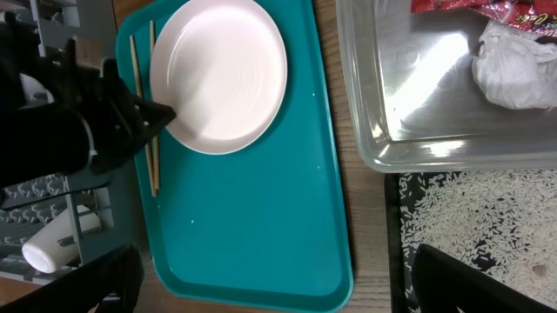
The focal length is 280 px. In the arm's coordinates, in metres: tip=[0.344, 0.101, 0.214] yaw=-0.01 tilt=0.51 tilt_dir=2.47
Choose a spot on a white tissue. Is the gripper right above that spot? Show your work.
White tissue: at (515, 62)
Where the gripper would land: (363, 165)
Gap right in the image ≈ 0.109 m
Gap up in the image ≈ 0.090 m
Image right, in the arm's axes = (cos(yaw), sin(yaw)) = (cos(-0.01), sin(-0.01)) = (1.000, -0.010)
Image up, in the arm's axes = (-sin(yaw), cos(yaw)) = (0.010, 1.000)
Move = gap right × image right + gap up × image up = 0.109 × (1.000, -0.010) + 0.090 × (0.010, 1.000) = (0.110, 0.089) m
New position = tip + move = (0.344, 0.101) + (0.110, 0.089) = (0.454, 0.190) m
Distance to move = √(0.110² + 0.089²) = 0.141 m
Lined up (within 0.02 m)? 0.141 ≥ 0.02, so no
